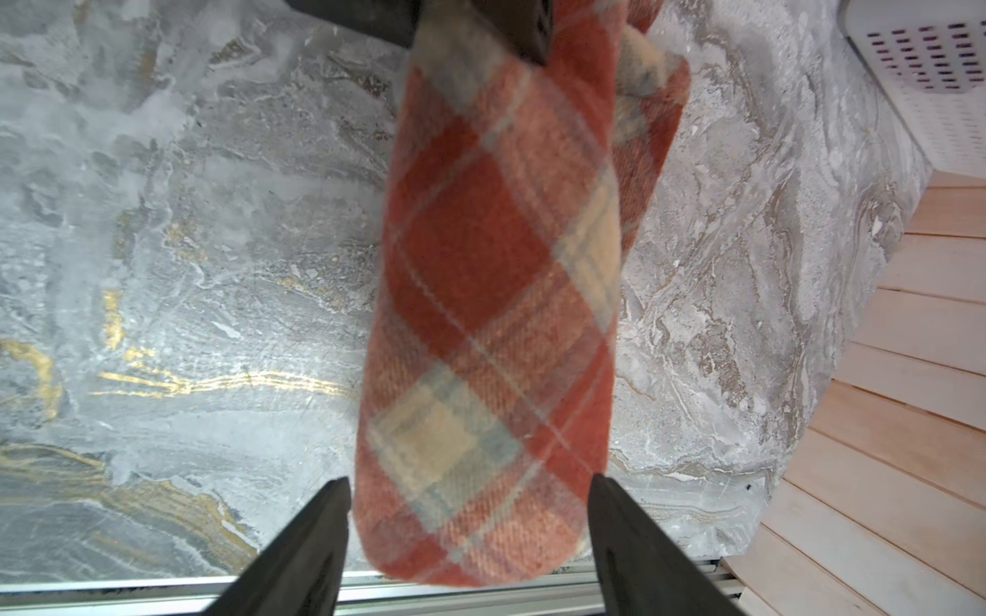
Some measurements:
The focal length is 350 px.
How far ahead of the fingertips is the cloth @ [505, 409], measured along the gripper's pointing direction? Use a full sentence. -> The approach depth from the fingertips to the cloth is about 0.031 m.
which direction should the robot hand go, and how much, to face the cloth straight on
Use a full sentence. -> Along its own axes, the gripper should go toward the cloth by 0.009 m to the right and 0.003 m up.
